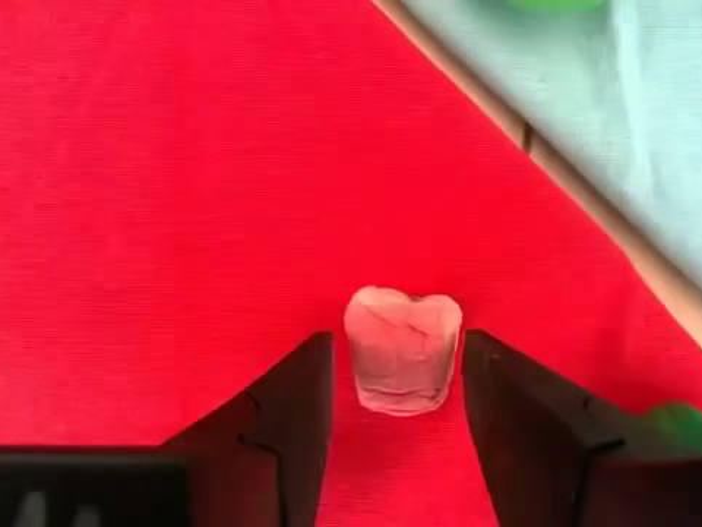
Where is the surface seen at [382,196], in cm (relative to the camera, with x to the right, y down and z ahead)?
(0.8, -1.6, 11.5)

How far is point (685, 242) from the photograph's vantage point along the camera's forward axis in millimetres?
117

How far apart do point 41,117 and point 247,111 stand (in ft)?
0.17

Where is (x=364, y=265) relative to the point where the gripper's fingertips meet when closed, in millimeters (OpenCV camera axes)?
(-5, -20, 6)

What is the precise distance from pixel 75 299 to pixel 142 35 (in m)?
0.07

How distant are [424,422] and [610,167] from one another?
3.04 inches

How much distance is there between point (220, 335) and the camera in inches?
4.55

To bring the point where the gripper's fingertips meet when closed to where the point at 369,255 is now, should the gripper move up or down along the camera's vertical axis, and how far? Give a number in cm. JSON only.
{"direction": "up", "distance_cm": 2.2}

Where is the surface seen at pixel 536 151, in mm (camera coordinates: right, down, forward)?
(46, -28, 119)

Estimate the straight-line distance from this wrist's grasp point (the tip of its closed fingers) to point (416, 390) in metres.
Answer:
0.01

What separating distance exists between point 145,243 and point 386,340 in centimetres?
6.3

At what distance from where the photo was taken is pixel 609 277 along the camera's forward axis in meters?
0.12

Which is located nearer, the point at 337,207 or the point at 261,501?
the point at 261,501

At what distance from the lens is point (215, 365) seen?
115mm

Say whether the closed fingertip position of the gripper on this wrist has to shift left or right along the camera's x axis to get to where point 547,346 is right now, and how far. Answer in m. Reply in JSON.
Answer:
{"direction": "right", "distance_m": 0.040}

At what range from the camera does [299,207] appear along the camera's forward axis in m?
0.12

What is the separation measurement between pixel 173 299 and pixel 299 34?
0.235 feet

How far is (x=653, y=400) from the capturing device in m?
0.12

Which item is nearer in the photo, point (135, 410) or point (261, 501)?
point (261, 501)

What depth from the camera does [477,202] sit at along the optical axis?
0.379ft

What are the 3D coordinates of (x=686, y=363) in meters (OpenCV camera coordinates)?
(0.082, 0.025, 0.116)

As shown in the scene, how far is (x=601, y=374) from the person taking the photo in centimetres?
11.6

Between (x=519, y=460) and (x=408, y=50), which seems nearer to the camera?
(x=519, y=460)

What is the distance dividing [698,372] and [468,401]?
0.212ft

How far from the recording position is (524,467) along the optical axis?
0.07 m
